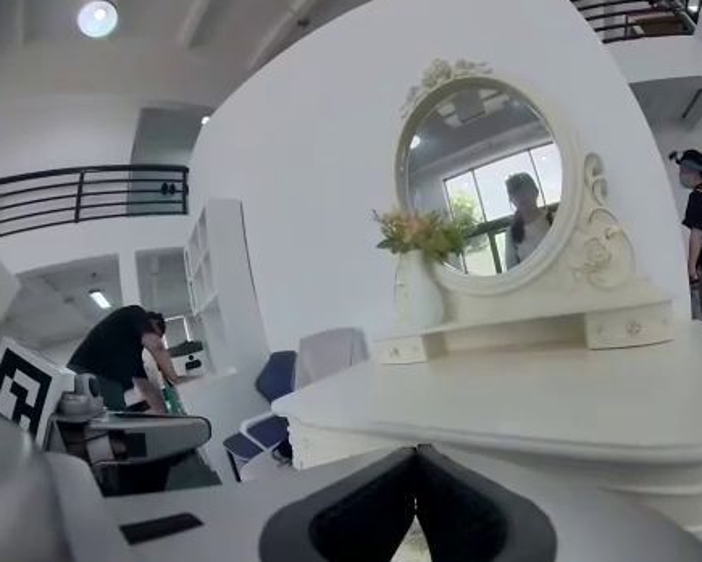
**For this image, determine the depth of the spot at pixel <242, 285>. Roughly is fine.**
1.6 metres

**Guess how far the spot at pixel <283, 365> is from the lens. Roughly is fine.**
1.4 metres

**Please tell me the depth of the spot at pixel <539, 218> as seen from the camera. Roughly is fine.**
0.5 metres

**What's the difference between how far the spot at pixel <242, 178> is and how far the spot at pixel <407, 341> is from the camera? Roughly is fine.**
1.1 metres

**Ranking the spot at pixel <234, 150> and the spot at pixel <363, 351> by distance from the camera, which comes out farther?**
the spot at pixel <234, 150>

